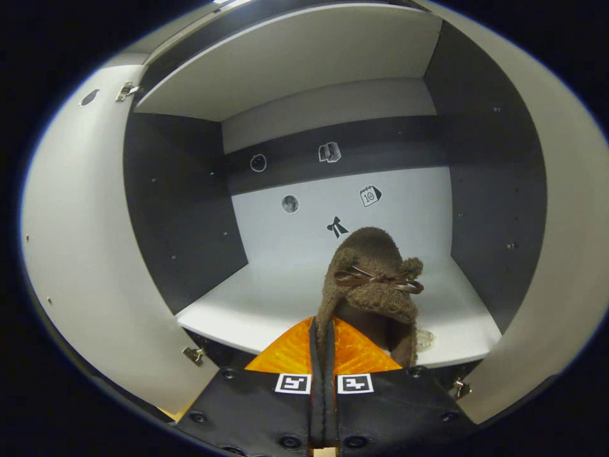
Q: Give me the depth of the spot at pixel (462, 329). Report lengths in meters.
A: 0.162 meters
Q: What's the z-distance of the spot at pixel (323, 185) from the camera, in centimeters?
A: 43.6 centimeters
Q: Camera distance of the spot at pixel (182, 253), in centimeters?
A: 34.8 centimeters
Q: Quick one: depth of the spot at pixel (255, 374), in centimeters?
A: 6.2 centimeters
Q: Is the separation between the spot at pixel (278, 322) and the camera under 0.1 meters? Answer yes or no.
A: no
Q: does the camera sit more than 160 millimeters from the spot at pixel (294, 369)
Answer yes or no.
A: no
